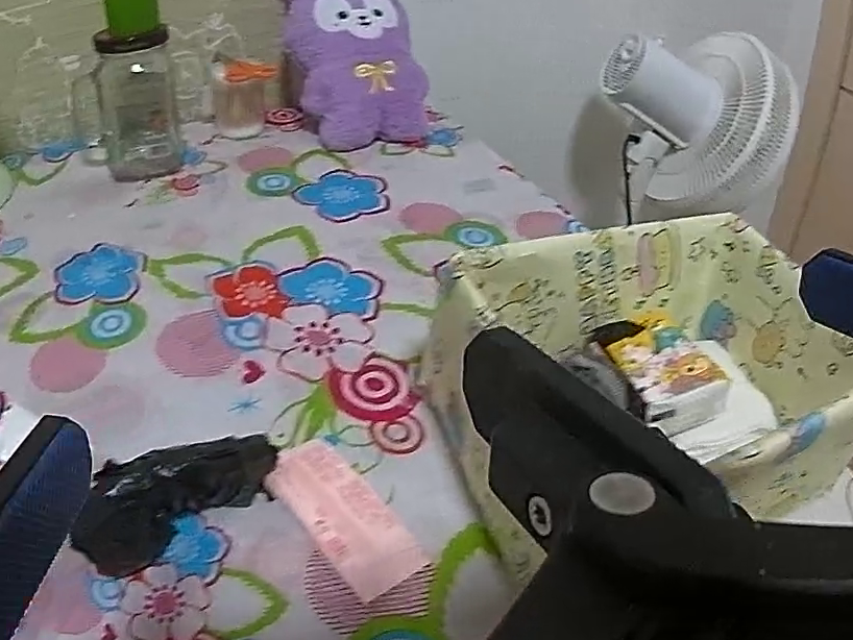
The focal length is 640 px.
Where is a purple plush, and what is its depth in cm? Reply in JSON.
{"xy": [357, 76], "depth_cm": 62.2}
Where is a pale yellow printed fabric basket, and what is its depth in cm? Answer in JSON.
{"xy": [831, 347], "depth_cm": 25.9}
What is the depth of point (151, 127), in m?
0.567
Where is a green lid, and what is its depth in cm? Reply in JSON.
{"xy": [131, 7], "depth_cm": 52.0}
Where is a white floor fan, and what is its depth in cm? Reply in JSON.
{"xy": [706, 128], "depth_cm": 74.2}
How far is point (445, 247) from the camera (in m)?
0.487
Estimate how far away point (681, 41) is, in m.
0.913
